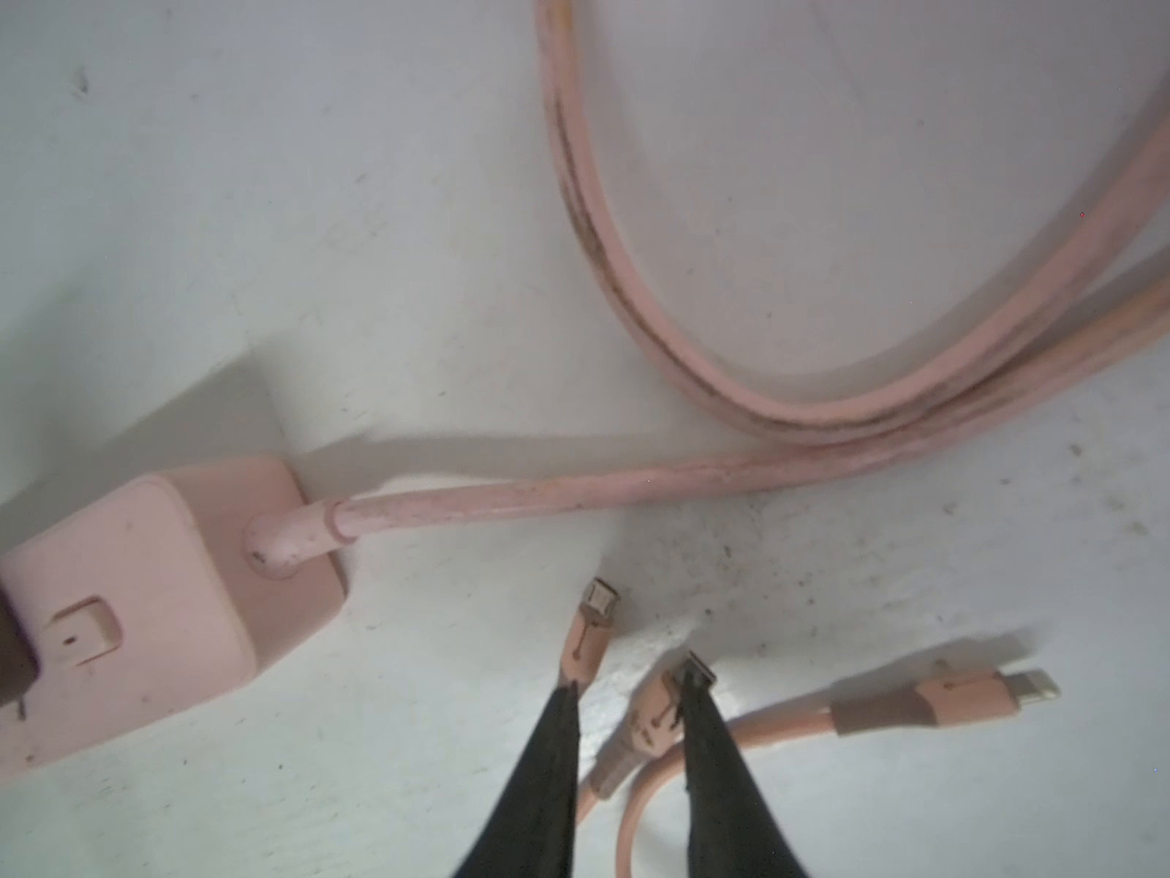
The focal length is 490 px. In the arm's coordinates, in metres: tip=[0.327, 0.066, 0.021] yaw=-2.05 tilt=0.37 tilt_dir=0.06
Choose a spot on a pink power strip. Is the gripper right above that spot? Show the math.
Pink power strip: pixel (154, 623)
Spot straight below the gripper: (642, 664)
Offset right in the picture: about -0.096 m
Offset up in the picture: about 0.013 m
Picture right, in the arm's axes = (cos(yaw), sin(yaw)) = (cos(-2.05), sin(-2.05)) = (-0.461, -0.887)
Picture up, in the arm's axes = (-sin(yaw), cos(yaw)) = (0.887, -0.461)
Move = offset right * picture right + offset up * picture up = -0.096 * (-0.461, -0.887) + 0.013 * (0.887, -0.461) = (0.056, 0.079) m
New position = tip + move = (0.327, 0.066) + (0.056, 0.079) = (0.383, 0.145) m
Distance to move = sqrt(0.056^2 + 0.079^2) = 0.097 m
Lined up (within 0.02 m)? 0.097 >= 0.02, so no
